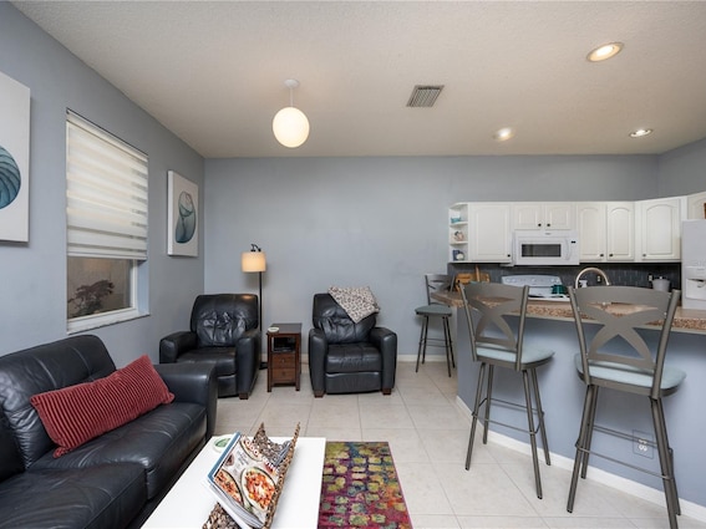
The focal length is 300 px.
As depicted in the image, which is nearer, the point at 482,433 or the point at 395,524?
the point at 395,524

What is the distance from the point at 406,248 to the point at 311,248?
1326mm

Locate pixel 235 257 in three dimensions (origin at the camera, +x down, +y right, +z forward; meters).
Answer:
(-0.11, -1.66, 4.18)

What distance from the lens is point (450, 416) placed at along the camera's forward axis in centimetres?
272

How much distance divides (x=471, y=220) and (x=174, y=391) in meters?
3.64

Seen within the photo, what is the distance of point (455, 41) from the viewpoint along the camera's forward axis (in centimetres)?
199

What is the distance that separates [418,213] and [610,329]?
9.71ft

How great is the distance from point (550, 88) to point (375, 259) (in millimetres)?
2545

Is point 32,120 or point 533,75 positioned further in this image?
point 533,75

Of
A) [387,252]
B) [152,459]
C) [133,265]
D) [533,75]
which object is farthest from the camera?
[387,252]

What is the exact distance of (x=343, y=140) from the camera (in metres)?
3.60

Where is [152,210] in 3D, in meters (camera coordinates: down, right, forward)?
(-0.54, -2.01, 2.92)

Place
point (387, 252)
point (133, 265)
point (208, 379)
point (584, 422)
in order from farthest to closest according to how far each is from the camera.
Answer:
point (387, 252)
point (133, 265)
point (208, 379)
point (584, 422)

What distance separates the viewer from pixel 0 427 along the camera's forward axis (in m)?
1.24

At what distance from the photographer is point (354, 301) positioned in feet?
11.9

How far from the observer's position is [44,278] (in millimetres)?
1775

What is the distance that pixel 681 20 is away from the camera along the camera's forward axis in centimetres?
191

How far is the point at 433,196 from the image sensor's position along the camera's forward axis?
4.30 metres

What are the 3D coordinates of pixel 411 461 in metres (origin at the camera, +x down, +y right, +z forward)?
(1.34, 0.39, 2.08)

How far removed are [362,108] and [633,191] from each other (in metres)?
4.06

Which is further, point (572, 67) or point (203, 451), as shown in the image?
point (572, 67)

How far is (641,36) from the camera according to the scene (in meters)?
2.02

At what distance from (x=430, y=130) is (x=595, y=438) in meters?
3.01
